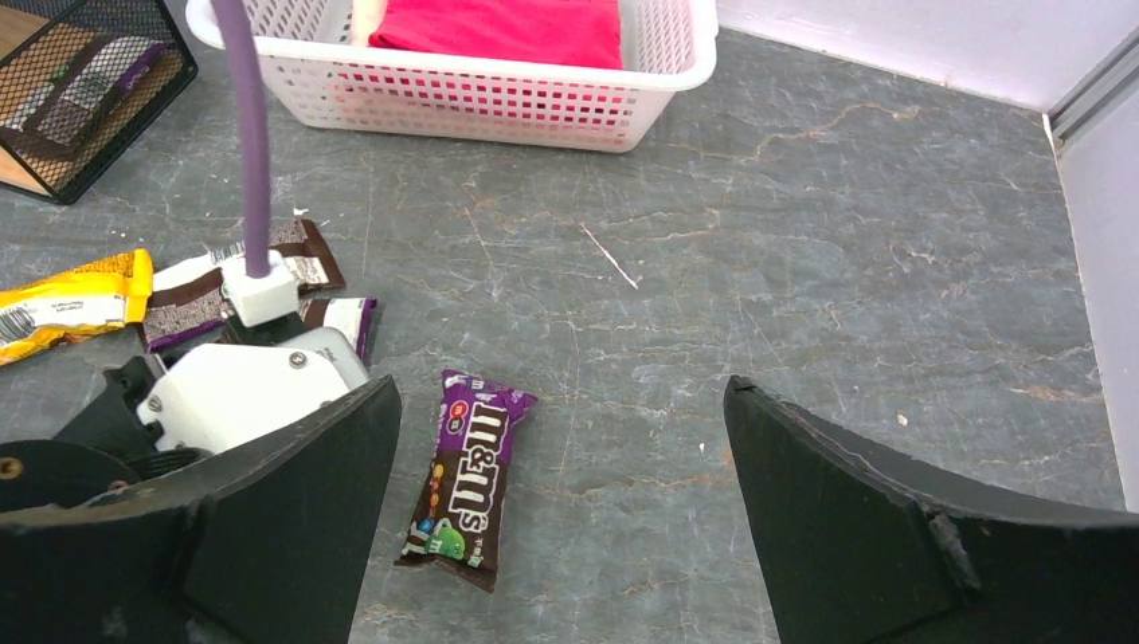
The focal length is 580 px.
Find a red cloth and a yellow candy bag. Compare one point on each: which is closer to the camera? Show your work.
Red cloth: pixel (559, 32), depth: about 46.8 cm
Yellow candy bag: pixel (85, 302), depth: about 34.1 cm
Compare the depths: 34.1 < 46.8
Closer: yellow candy bag
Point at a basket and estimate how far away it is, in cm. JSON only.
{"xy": [349, 87], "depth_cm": 40.2}
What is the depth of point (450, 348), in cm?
38.5
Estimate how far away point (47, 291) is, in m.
0.34
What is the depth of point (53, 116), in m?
0.40
